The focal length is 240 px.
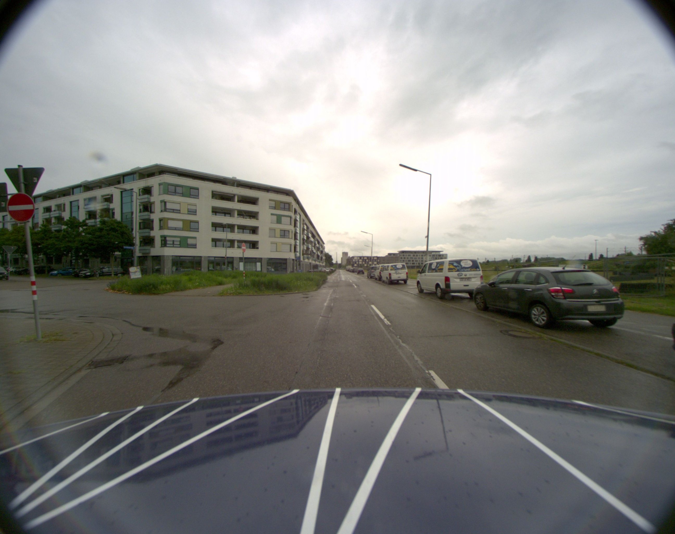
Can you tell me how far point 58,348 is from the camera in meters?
5.02

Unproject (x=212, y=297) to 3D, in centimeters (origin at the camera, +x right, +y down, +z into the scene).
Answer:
(-680, 150, 1272)

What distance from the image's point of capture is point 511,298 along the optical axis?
22.6 ft

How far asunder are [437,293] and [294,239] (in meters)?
42.7

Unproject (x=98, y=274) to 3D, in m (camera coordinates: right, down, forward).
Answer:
(-32.22, 0.61, 31.81)

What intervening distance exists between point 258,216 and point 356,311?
4290 centimetres

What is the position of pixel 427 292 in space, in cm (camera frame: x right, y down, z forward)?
(502, 126, 1335)

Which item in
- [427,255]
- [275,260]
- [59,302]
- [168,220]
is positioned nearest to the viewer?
[59,302]

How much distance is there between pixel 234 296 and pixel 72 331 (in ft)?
22.7

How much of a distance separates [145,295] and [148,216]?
33.6 m

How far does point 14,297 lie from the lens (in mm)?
12911

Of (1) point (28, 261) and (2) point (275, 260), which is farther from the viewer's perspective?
(1) point (28, 261)

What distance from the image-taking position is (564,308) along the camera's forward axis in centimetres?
547

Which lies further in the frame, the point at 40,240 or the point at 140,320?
the point at 40,240

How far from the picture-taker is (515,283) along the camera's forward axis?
6788mm

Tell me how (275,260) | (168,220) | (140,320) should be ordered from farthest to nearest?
(275,260) → (168,220) → (140,320)

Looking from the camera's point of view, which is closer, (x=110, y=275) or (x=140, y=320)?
(x=140, y=320)

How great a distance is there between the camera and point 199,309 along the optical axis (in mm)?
9701

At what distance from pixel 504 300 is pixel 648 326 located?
3612 mm

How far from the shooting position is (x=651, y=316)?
7414mm

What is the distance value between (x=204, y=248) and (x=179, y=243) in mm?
3542

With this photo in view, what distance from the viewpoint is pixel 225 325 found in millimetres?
7127

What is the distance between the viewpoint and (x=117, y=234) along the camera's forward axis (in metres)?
32.4
